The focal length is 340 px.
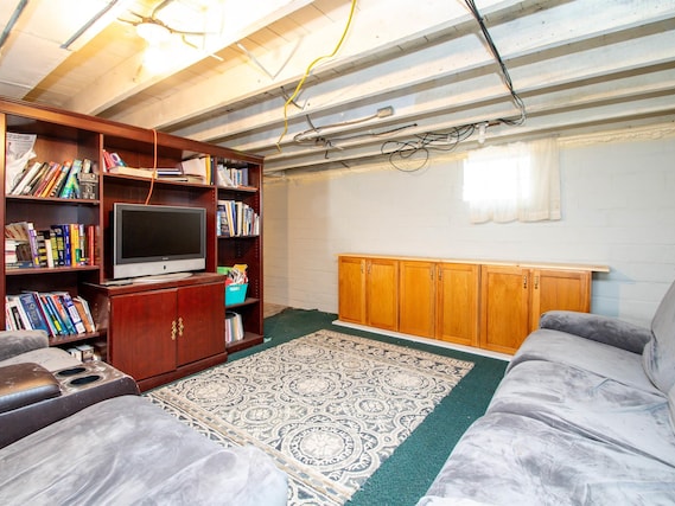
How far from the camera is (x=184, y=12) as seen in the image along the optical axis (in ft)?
5.98

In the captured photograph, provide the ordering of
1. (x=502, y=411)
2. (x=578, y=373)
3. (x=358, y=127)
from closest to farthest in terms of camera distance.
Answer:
(x=502, y=411), (x=578, y=373), (x=358, y=127)

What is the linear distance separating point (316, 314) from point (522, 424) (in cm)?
380

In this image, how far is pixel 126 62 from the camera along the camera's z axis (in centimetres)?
233

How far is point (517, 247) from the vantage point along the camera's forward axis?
3548 mm

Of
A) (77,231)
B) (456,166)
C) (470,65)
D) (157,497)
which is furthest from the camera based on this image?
(456,166)

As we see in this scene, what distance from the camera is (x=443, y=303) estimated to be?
3.61 m

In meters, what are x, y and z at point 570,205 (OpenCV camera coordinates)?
(2.24, -0.46, 3.28)

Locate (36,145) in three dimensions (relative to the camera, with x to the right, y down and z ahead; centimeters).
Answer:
(-213, -76, 246)

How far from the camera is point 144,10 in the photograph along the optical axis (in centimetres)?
180

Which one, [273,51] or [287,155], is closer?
[273,51]

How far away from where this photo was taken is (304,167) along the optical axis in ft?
16.5

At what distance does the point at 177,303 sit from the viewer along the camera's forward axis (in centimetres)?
275

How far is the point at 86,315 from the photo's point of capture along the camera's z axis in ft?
8.14

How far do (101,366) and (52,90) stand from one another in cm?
245

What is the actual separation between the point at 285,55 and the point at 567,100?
6.49 ft

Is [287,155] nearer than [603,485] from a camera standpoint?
No

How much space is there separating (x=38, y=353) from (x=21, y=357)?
0.21 feet

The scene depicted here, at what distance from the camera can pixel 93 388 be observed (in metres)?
1.46

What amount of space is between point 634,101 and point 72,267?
4.21m

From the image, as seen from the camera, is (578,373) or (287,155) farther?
(287,155)

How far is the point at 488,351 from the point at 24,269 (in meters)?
3.74

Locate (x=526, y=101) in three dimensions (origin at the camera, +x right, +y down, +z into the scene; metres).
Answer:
(1.44, -1.16, 2.60)
